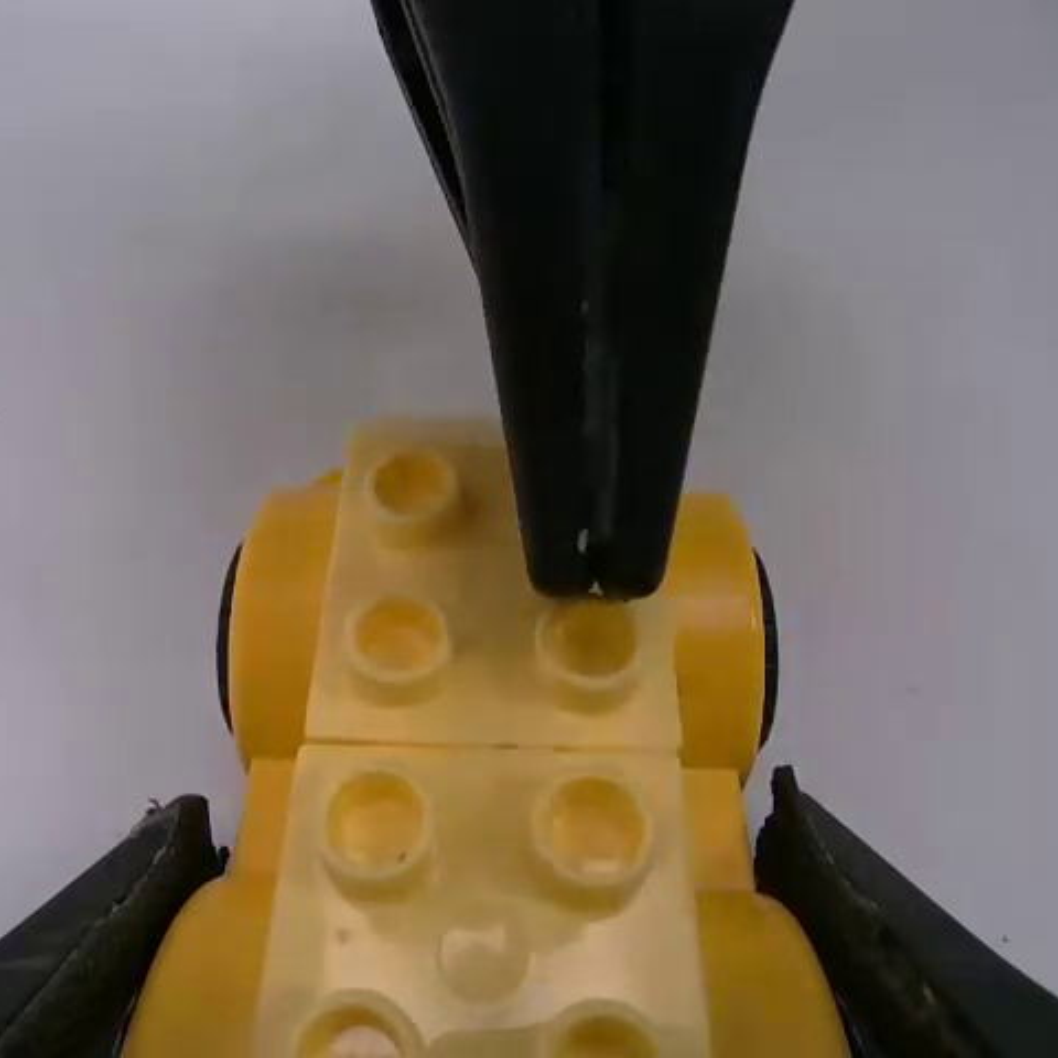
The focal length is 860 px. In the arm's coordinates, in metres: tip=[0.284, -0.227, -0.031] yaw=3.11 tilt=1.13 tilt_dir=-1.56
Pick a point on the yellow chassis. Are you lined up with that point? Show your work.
Yellow chassis: pixel (492, 779)
Going straight down, the gripper lands at: (470, 849)
Offset right in the picture: about 0.004 m
Offset up in the picture: about -0.005 m, ignoring height (the point only appears above the landing spot because of the viewpoint)
Picture right, in the arm's axes = (cos(yaw), sin(yaw)) = (cos(3.11), sin(3.11)) = (-1.000, 0.032)
Picture up, in the arm's axes = (-sin(yaw), cos(yaw)) = (-0.032, -1.000)
Move = offset right * picture right + offset up * picture up = 0.004 * (-1.000, 0.032) + (-0.005) * (-0.032, -1.000) = (-0.004, 0.005) m
Target = tip + move = (0.284, -0.227) + (-0.004, 0.005) = (0.280, -0.222) m
Distance to move = sqrt((-0.004)^2 + 0.005^2) = 0.006 m
Lined up (within 0.02 m)? 0.006 < 0.02, so yes
